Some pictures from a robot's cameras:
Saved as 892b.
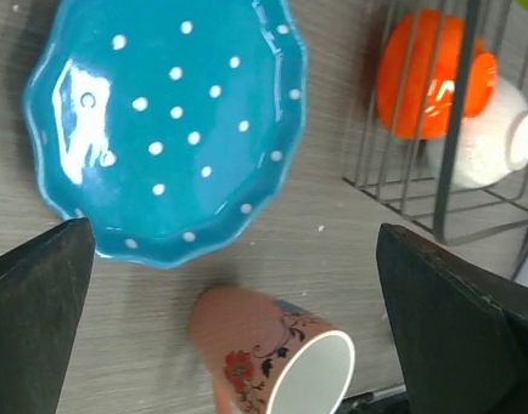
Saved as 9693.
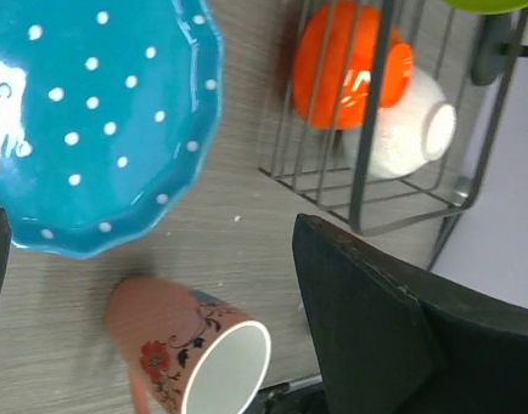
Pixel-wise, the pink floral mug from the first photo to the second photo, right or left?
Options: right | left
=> left
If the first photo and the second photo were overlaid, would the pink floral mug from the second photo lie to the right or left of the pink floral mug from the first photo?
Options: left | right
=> left
